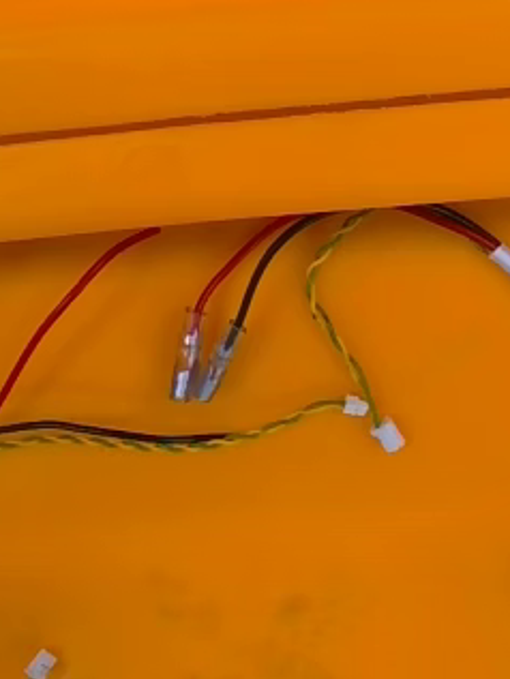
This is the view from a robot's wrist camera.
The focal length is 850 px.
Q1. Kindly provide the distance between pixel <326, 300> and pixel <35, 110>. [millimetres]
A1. 91mm

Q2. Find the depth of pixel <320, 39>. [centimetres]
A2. 13.4cm

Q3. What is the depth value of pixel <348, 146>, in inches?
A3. 5.4in

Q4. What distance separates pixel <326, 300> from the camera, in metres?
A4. 0.209m

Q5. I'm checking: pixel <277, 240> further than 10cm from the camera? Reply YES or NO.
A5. YES

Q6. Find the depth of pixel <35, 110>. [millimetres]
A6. 139mm

